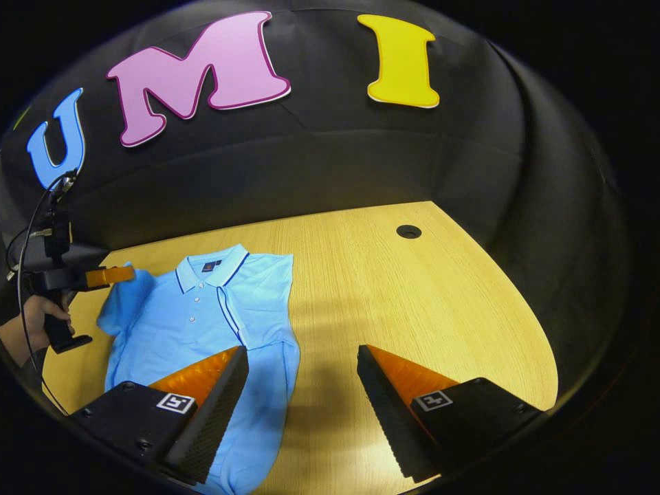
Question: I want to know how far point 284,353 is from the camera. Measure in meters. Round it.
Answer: approximately 0.23 m

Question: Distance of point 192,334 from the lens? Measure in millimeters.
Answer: approximately 261 mm

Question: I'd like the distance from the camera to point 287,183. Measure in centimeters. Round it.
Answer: approximately 46 cm

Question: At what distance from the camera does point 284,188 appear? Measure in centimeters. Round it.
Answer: approximately 47 cm

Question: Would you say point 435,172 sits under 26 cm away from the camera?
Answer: no

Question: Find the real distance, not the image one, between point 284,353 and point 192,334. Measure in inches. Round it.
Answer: approximately 6 in

